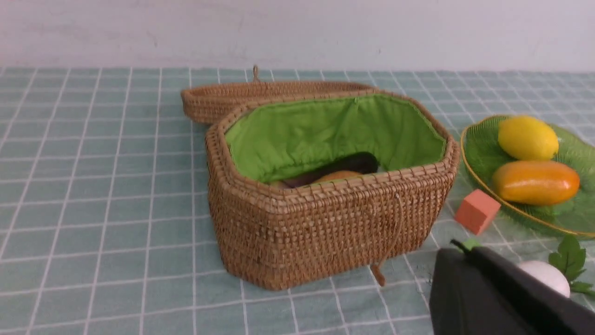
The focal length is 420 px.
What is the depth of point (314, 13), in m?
0.722
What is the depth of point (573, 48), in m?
0.867
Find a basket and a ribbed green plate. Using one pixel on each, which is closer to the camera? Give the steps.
Basket: pixel (304, 233), depth ≈ 39.5 cm
Ribbed green plate: pixel (567, 217), depth ≈ 56.4 cm
Depths: 39.5 < 56.4
Answer: basket
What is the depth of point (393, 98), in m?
0.517
